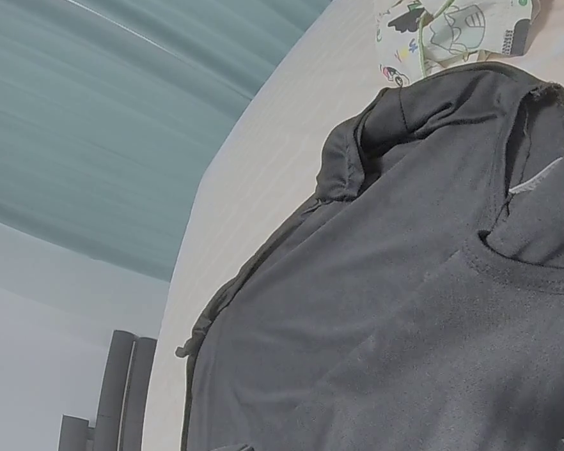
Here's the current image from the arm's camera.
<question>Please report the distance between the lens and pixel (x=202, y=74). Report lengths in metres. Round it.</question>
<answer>Its depth is about 1.61 metres.</answer>
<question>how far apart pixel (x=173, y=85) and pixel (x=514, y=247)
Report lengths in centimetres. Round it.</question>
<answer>About 180 centimetres.</answer>
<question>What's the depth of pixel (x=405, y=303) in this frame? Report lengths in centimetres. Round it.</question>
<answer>19 centimetres or so.</answer>
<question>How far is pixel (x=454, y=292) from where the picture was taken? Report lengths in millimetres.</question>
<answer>Roughly 159 millimetres.</answer>
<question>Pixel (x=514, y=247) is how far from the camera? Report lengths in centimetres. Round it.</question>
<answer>About 14 centimetres.</answer>
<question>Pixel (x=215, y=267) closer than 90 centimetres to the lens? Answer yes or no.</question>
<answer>yes</answer>
